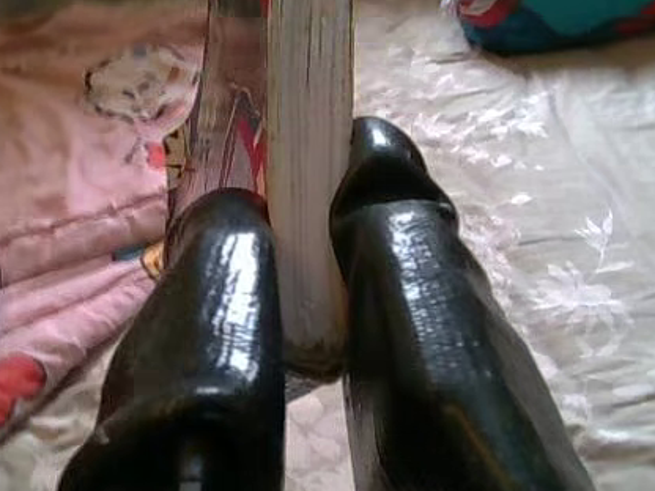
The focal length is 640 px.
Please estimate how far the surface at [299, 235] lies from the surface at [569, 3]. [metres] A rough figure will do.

1.03 metres

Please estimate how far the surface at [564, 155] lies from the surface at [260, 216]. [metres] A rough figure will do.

0.80 metres

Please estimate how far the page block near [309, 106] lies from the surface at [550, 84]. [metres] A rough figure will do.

0.96 metres

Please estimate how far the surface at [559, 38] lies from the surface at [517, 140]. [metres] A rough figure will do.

0.27 metres

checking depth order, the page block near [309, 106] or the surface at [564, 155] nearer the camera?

The page block near [309, 106]

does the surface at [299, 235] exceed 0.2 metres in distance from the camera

No

